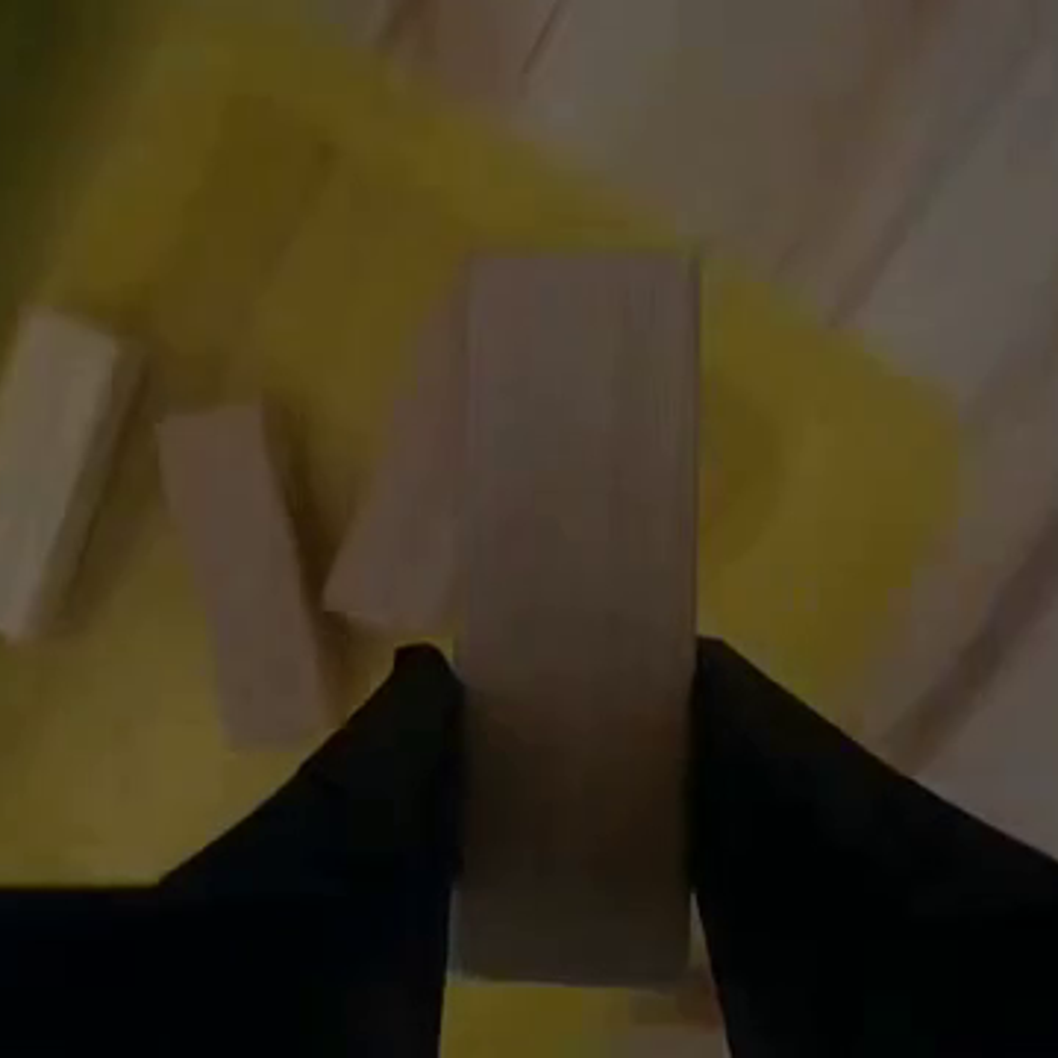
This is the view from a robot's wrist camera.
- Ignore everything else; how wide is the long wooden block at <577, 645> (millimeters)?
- About 23mm, judging by the image.
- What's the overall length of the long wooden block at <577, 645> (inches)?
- About 2.9in.
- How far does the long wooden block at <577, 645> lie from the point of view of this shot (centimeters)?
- Estimated at 9.4cm.
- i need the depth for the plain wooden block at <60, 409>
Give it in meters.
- I'd say 0.204m.
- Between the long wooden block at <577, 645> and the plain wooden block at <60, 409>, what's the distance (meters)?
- Somewhere around 0.155m.
